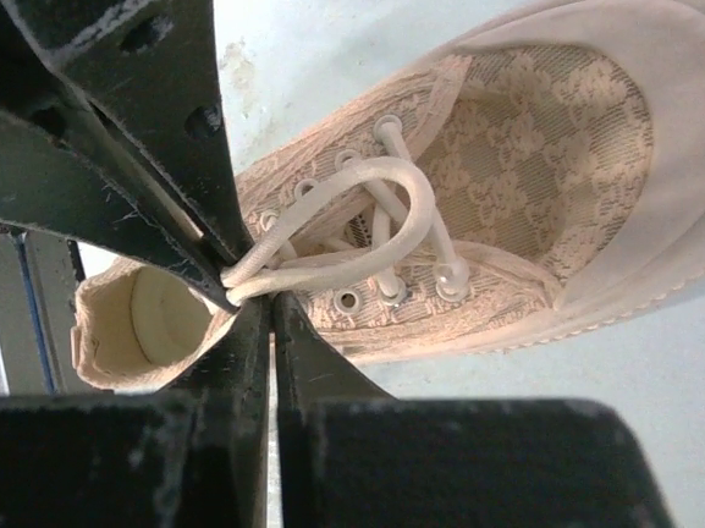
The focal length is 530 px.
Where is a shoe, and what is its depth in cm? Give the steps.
Pixel: (576, 139)
Edges: (456, 40), (587, 329)
Size in pixels = √((587 − 456)² + (329 − 40)²) = 317 px
Real size ≈ 9.0 cm
Depth = focal length × real size ÷ size in pixels = 530 × 9.0 ÷ 317 = 15.0 cm
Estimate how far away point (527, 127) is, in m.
0.151
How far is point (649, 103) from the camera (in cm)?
12.2
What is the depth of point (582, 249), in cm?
13.4
